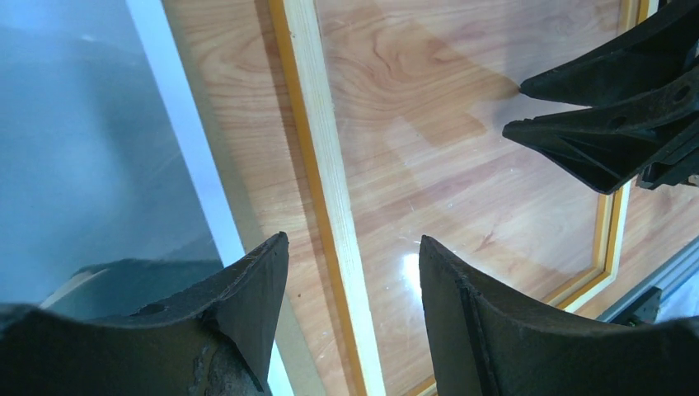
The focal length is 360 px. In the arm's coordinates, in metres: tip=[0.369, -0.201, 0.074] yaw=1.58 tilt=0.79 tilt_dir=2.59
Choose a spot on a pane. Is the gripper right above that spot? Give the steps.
Pane: at (430, 61)
Where the gripper would land: (298, 206)
Offset right in the image ≈ 0.088 m
Offset up in the image ≈ 0.085 m
Image right, in the arm's axes = (cos(yaw), sin(yaw)) = (cos(1.58), sin(1.58)) = (-0.009, 1.000)
Image up, in the arm's axes = (-sin(yaw), cos(yaw)) = (-1.000, -0.009)
Move = offset right · image right + offset up · image up = 0.088 · (-0.009, 1.000) + 0.085 · (-1.000, -0.009) = (-0.086, 0.087) m
Goal = tip + move = (0.369, -0.201) + (-0.086, 0.087) = (0.283, -0.114) m
Distance to move = √((-0.086)² + 0.087²) = 0.122 m
Lined up (within 0.02 m)? 0.122 ≥ 0.02, so no
